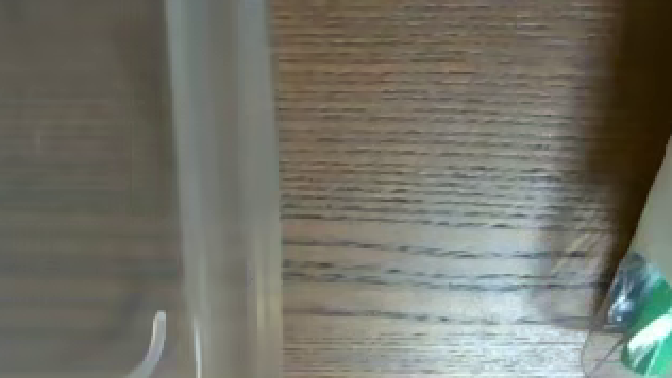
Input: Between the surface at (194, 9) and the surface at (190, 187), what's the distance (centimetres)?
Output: 4.2 cm
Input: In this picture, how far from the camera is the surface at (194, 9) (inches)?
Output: 5.7 in
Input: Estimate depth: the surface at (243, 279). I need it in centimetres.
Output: 17.4 cm
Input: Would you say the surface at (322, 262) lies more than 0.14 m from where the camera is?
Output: Yes
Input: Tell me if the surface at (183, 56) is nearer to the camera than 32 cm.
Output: Yes
